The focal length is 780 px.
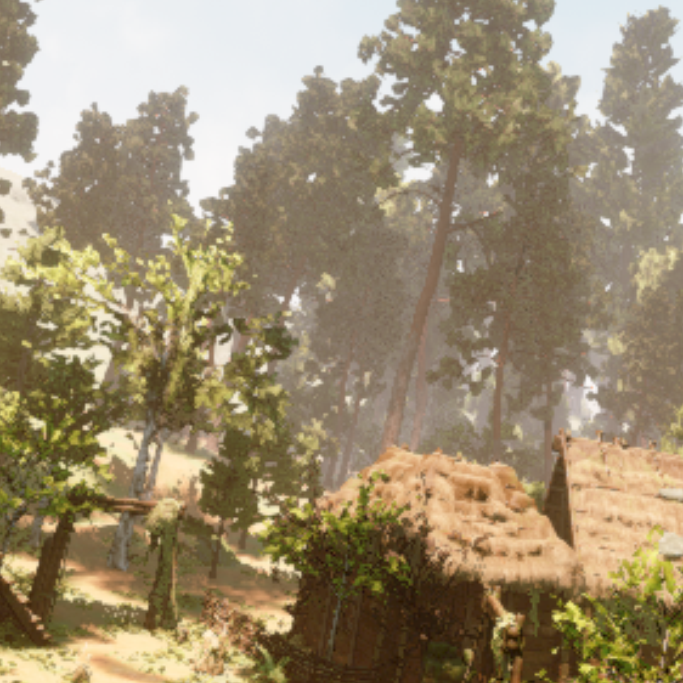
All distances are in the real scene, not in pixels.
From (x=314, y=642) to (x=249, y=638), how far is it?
2.11 m

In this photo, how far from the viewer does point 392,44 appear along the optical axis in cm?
6016

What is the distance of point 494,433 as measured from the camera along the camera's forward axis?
59907 mm

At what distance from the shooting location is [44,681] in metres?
19.2

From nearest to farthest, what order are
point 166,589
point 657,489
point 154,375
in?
point 166,589 → point 657,489 → point 154,375

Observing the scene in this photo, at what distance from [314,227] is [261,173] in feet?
37.6

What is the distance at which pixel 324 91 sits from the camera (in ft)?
238

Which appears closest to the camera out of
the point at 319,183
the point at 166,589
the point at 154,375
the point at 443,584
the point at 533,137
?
the point at 443,584

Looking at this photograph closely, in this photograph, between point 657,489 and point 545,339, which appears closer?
point 657,489

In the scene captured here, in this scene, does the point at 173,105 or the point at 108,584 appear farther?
the point at 173,105

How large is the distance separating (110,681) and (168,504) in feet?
20.1

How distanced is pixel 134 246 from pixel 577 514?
176ft

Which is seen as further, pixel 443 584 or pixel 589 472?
pixel 589 472

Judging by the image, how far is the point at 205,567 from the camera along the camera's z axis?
124 ft

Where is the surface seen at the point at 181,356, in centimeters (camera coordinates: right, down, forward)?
(-613, 30, 3082)

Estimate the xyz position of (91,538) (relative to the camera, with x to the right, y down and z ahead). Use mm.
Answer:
(-11094, 8392, 37084)

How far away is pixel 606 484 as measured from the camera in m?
28.9

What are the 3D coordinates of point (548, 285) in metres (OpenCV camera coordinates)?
(16.07, -4.70, 59.49)

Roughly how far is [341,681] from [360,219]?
5238cm

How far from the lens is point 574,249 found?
67.9m

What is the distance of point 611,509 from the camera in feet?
91.7

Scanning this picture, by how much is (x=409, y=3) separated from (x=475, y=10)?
585 centimetres

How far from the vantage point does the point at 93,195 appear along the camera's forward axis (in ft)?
205
